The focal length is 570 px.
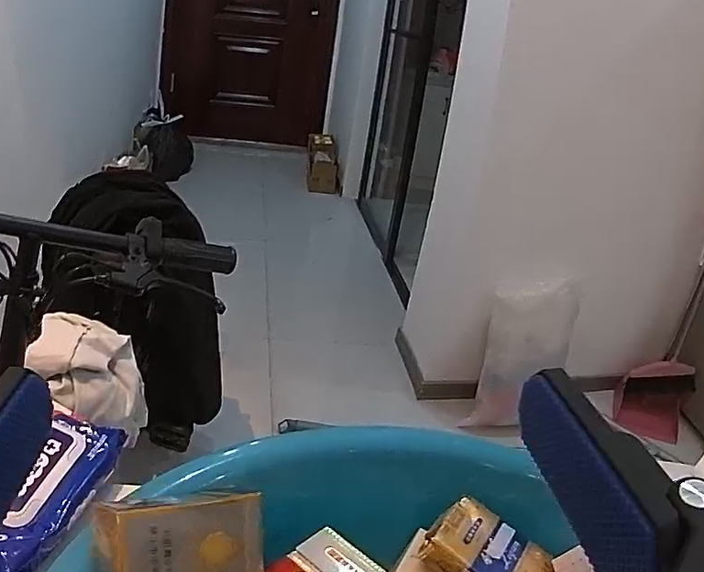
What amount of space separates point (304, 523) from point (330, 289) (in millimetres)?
1948

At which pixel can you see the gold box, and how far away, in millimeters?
(179, 552), 233 millimeters

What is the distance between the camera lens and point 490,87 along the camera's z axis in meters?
1.34

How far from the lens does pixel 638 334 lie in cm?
174.7

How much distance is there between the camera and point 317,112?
3.82m

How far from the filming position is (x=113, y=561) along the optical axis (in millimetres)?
215

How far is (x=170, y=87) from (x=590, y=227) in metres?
3.08

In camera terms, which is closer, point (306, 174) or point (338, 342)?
point (338, 342)

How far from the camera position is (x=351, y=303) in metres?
2.19

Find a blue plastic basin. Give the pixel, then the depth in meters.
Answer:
[362, 446], 0.333 meters

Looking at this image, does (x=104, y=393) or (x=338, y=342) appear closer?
(x=104, y=393)

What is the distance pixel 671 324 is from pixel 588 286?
0.46 m

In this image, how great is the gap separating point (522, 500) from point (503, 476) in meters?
0.02

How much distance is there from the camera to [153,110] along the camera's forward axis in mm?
3189

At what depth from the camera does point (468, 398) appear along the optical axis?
1.76 metres

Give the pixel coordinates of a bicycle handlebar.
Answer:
(23,217)

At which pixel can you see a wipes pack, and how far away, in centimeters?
[50, 488], 31.8 centimeters

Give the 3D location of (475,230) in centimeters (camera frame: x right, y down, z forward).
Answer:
(32.9, -14.1, 147.4)

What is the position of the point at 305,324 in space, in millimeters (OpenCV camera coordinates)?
(-163, 140, 2008)

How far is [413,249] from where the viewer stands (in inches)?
93.57

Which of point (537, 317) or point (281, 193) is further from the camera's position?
point (281, 193)
